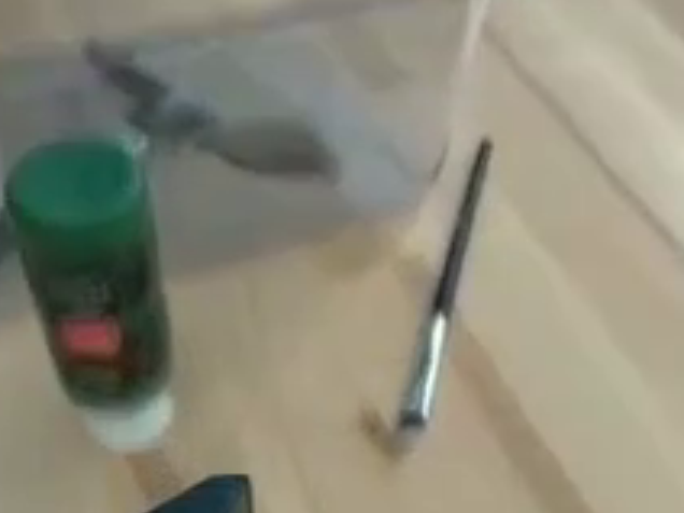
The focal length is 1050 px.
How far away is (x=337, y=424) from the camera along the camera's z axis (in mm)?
332

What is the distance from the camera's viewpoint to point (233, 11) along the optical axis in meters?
0.50

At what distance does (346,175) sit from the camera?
1.223 feet

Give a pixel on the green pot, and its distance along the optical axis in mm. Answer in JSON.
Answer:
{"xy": [82, 279], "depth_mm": 265}

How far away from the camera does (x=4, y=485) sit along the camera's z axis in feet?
1.03

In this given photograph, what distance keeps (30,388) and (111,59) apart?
11.0 centimetres

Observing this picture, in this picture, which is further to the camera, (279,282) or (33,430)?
(279,282)

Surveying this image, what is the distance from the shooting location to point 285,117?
0.34m

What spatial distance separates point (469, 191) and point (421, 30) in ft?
0.30

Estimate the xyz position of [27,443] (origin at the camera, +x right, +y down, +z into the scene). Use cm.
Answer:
(-9.4, 5.7, 32.6)

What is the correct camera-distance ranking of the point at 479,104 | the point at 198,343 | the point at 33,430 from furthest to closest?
the point at 479,104 → the point at 198,343 → the point at 33,430

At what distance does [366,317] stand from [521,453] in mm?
74

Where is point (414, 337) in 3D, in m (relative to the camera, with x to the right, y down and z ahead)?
(0.026, 0.028, 0.359)

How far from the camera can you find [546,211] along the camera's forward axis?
0.41m

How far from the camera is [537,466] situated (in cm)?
32.1

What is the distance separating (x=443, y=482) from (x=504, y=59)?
8.97 inches

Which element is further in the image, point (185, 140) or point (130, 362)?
point (185, 140)

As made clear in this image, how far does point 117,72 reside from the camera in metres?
0.30
